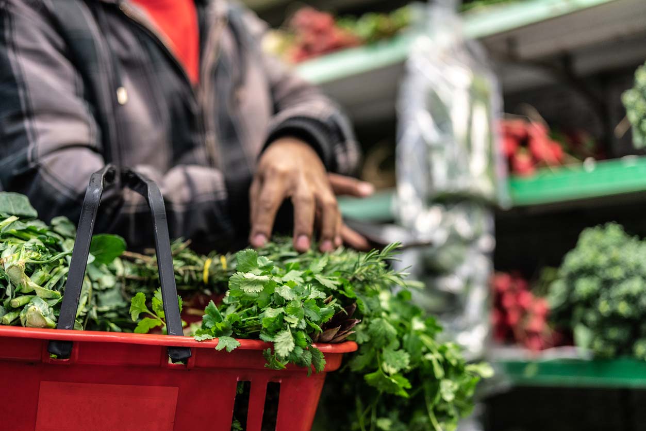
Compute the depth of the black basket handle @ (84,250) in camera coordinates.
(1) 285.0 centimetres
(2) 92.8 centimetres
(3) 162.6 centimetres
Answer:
2
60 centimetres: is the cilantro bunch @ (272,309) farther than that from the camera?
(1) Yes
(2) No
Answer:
1
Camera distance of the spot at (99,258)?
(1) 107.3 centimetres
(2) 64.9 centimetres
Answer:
1
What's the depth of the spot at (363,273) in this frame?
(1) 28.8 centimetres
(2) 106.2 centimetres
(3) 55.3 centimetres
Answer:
2
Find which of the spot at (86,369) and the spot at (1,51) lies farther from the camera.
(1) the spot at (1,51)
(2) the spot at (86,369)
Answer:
1
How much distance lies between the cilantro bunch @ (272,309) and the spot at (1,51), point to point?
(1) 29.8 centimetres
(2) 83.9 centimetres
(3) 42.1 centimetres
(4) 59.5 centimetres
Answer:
4
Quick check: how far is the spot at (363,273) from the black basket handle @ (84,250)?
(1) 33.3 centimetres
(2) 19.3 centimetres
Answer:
1
